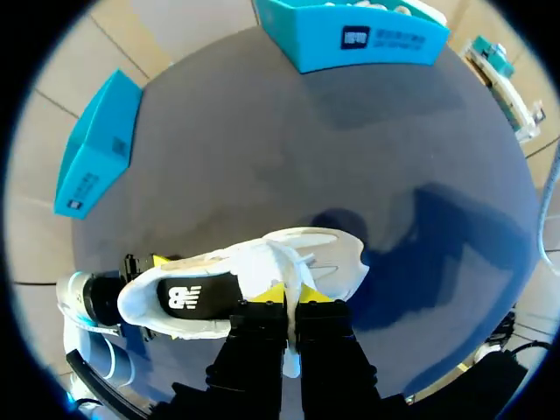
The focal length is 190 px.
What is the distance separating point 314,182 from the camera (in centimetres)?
23.2

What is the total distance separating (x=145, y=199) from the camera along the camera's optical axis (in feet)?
0.860

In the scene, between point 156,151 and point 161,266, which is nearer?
point 161,266

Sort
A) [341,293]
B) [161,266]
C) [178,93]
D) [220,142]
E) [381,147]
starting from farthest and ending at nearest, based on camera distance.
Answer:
[178,93] → [220,142] → [381,147] → [161,266] → [341,293]

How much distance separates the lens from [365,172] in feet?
0.743

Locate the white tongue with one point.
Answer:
(276, 262)

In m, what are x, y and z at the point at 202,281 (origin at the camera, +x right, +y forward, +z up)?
(-0.107, 0.191, -0.079)

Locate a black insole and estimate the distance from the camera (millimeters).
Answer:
[188,297], 187 millimeters

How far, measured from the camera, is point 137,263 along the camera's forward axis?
19.0 cm

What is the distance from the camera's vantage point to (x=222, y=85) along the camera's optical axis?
0.907 feet

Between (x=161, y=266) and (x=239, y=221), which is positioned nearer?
(x=161, y=266)

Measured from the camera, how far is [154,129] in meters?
0.285

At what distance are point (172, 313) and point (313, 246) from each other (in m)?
0.210

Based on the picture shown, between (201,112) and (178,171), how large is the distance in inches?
4.66

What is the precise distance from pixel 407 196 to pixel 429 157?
0.084 metres

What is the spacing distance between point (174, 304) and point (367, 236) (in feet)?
0.875

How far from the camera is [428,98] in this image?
0.231 metres

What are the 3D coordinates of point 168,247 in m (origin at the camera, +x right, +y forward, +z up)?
(-0.199, 0.244, -0.051)

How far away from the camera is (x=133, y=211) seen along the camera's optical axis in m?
0.264
